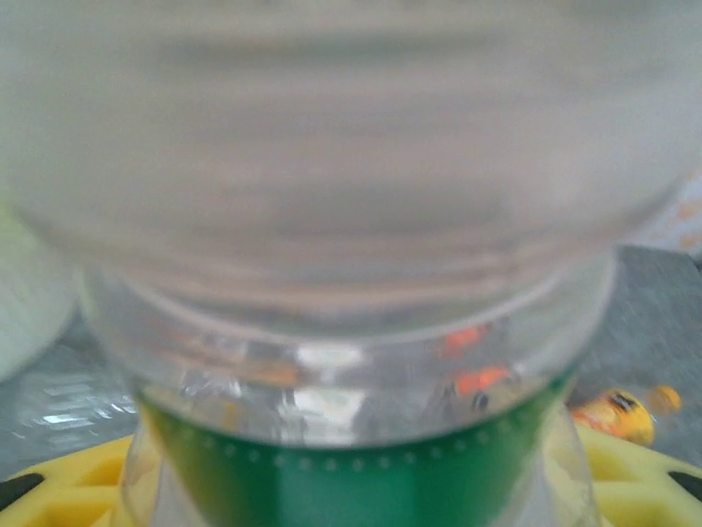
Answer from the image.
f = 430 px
hey which is further back, the spot at pixel (x=659, y=293) or the spot at pixel (x=595, y=455)
=> the spot at pixel (x=659, y=293)
Find the real distance, not the image one, between the spot at pixel (x=646, y=276) and the spot at pixel (x=659, y=293).
=> 3.1cm
What is the distance between the camera and the spot at pixel (x=660, y=225)?
=> 65.9cm
Tell me how far into the scene the spot at pixel (x=646, y=276) sits, measured from the camera.
=> 66.5cm
What's the range from the camera to the spot at pixel (x=698, y=271)?
=> 70.5cm
Distance of the spot at pixel (x=660, y=225) relative to the spot at pixel (x=57, y=446)?
=> 81.7cm
So which is further, the spot at pixel (x=618, y=411) or the spot at pixel (x=57, y=446)?
=> the spot at pixel (x=618, y=411)
Measure the spot at pixel (x=618, y=411) to the spot at pixel (x=595, y=455), straight line.
=> 47.2cm
